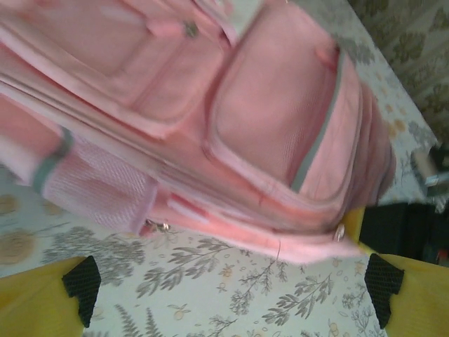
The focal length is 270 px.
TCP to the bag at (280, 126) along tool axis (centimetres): 16.8
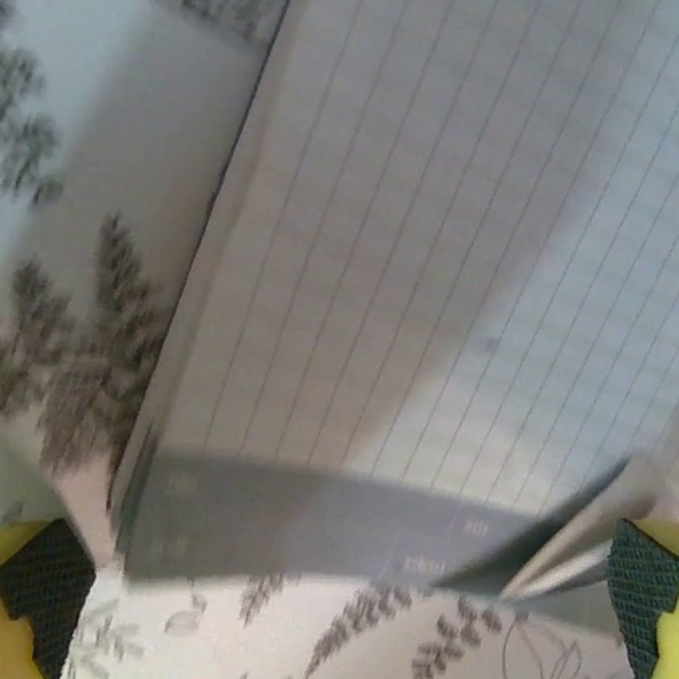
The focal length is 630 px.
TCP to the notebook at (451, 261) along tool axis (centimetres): 1.9
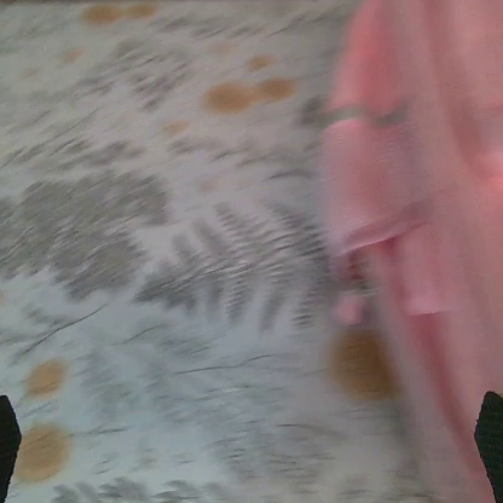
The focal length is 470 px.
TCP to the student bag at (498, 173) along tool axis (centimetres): 12.8
